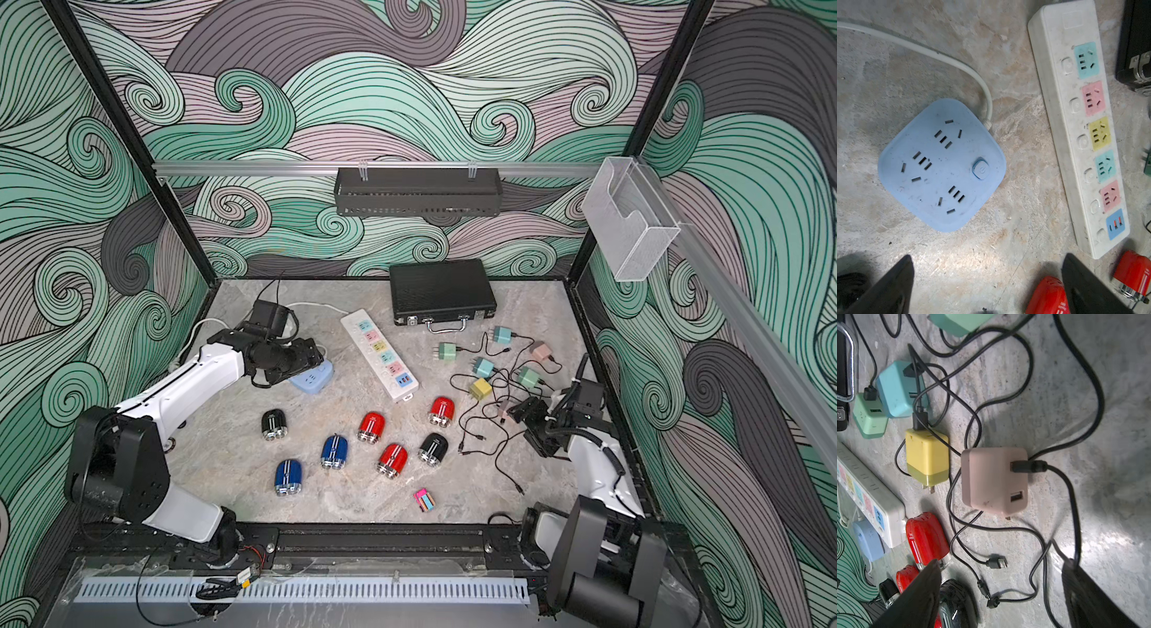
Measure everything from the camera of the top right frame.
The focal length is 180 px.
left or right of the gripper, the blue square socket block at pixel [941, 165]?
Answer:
The answer is left.
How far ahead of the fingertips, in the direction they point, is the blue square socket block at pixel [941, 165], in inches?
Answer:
Roughly 3.0 in.
